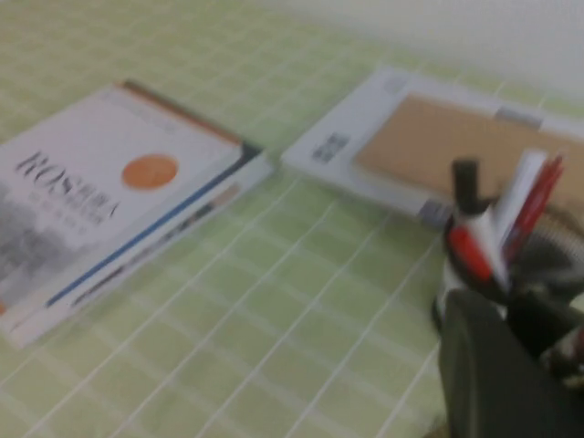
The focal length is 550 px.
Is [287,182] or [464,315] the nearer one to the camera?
[464,315]

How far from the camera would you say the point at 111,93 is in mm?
591

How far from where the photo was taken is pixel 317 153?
20.91 inches

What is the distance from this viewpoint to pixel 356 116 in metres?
0.570

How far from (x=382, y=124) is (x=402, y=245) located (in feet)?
0.476

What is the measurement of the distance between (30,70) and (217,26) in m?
0.243

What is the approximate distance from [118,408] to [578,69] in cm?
54.5

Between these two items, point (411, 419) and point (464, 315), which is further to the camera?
point (411, 419)

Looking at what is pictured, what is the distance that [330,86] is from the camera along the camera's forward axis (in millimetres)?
635

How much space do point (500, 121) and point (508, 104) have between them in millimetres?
45

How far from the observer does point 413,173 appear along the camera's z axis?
493 millimetres

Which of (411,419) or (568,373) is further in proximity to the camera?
(411,419)

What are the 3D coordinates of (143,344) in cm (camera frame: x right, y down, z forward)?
(-10.7, 9.1, 42.2)

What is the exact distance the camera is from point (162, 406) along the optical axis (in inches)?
15.28

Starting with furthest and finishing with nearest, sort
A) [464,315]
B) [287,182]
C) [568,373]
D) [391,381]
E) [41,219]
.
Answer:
[287,182] → [41,219] → [391,381] → [464,315] → [568,373]

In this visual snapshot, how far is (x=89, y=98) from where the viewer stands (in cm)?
58.6

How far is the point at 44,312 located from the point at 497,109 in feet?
1.511

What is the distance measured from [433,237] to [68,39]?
1.821ft

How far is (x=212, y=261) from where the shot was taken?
0.471m

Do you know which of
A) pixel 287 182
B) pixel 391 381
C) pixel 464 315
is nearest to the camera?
pixel 464 315

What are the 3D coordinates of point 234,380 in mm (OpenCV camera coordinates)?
(-36, 112, 397)

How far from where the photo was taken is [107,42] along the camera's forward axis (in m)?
0.727

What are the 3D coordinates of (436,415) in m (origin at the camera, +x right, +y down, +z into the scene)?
(0.101, 0.127, 0.370)
